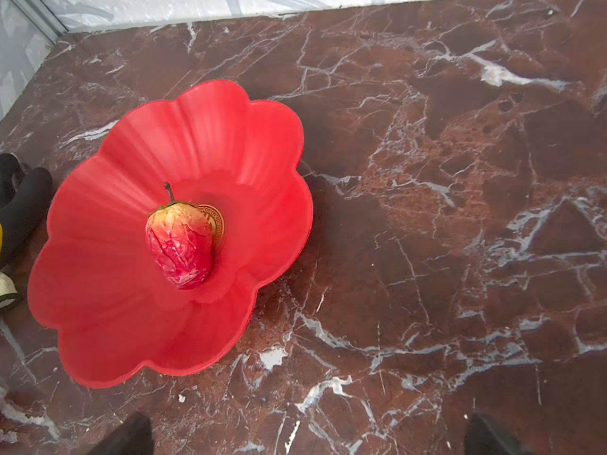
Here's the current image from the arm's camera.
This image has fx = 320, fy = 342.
> How far does the bowl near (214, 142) sit to either side of the jaws? Tell me briefly.
Should be 3.4 inches to the left.
> need the TCP aimed at the bowl, camera frame up or down? Answer in a sentence.
It has to go up to point at the bowl.
> Forward gap along the gripper's axis between gripper tips and the yellow-and-black glove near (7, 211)? Tell me briefly.
Estimated 10.6 inches.
> How far ahead of the fingertips, along the gripper's axis, is the bowl? Tell me briefly.
Approximately 10.5 inches.
> How should I move, left or right, to get my gripper in line with the yellow-and-black glove? Answer in a sentence.
It's left for the yellow-and-black glove.
